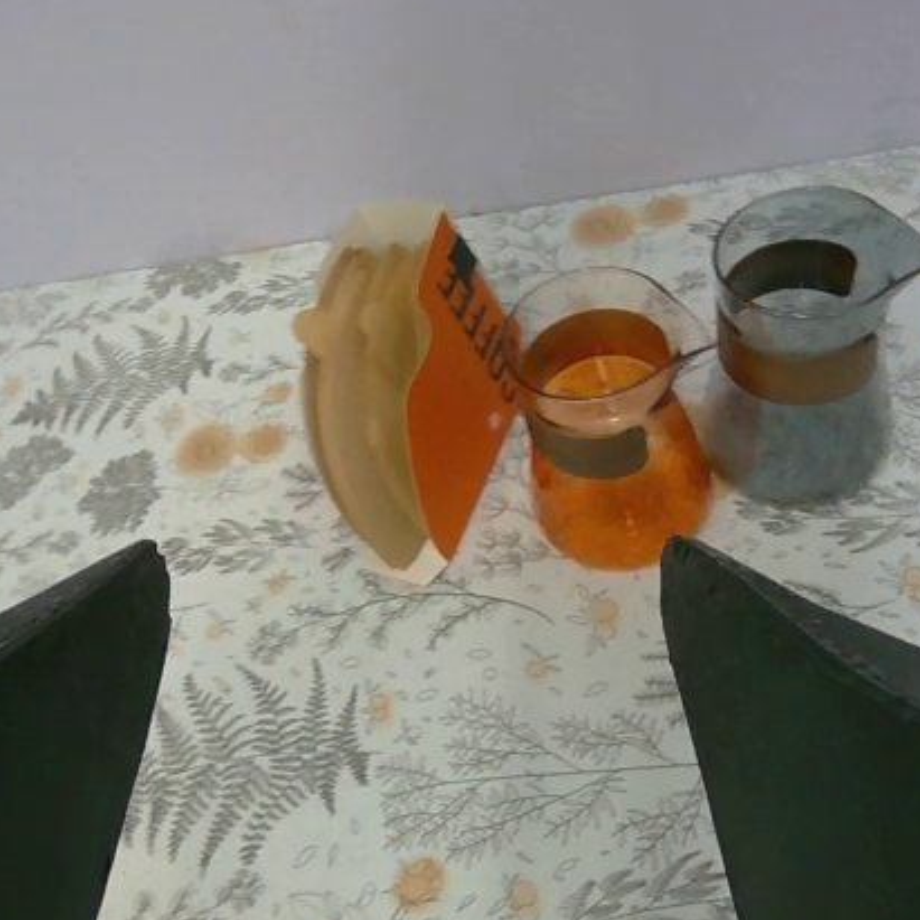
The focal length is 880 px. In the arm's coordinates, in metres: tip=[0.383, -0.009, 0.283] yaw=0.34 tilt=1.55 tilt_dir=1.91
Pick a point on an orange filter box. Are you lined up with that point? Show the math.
Orange filter box: at (408, 390)
Spot straight below the gripper: (600, 902)
Offset right in the image ≈ -0.049 m
Offset up in the image ≈ 0.200 m
Image right, in the arm's axes = (cos(yaw), sin(yaw)) = (cos(0.34), sin(0.34)) = (0.943, 0.333)
Image up, in the arm's axes = (-sin(yaw), cos(yaw)) = (-0.333, 0.943)
Move = offset right × image right + offset up × image up = -0.049 × (0.943, 0.333) + 0.200 × (-0.333, 0.943) = (-0.113, 0.172) m
Target = tip + move = (0.383, -0.009) + (-0.113, 0.172) = (0.270, 0.163) m
Distance to move = √((-0.113)² + 0.172²) = 0.206 m
Lined up (within 0.02 m)? 0.206 ≥ 0.02, so no
